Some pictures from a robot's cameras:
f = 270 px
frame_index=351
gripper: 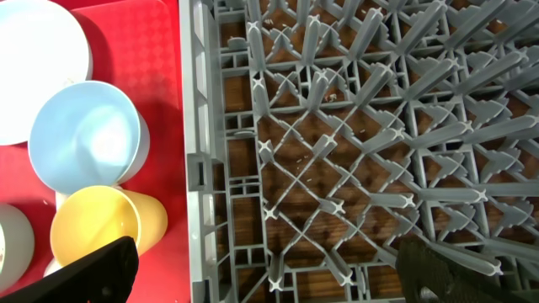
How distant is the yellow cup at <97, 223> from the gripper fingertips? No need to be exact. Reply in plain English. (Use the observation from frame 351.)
The Euclidean distance from the gripper fingertips to the yellow cup at <97, 223> is 247mm.
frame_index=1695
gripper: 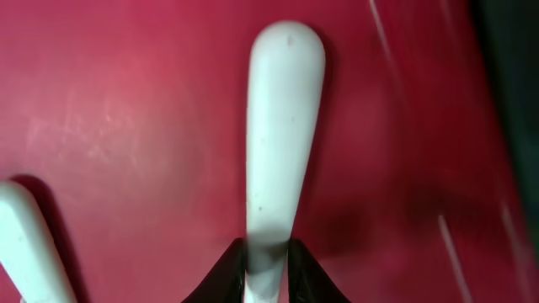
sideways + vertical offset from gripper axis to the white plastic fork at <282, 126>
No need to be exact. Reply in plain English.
Relative to where the gripper currently aims, the white plastic fork at <282, 126> lies 5mm right and 45mm up.
